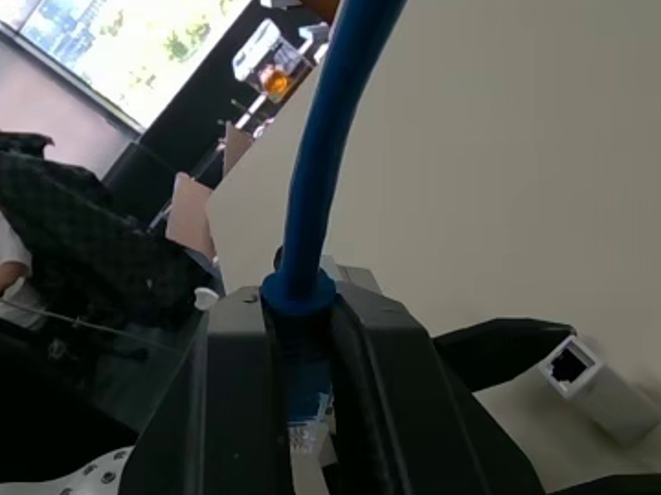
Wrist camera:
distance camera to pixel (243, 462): 6 cm
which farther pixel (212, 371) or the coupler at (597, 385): the coupler at (597, 385)
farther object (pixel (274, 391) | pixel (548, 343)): pixel (548, 343)
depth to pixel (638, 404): 25 cm
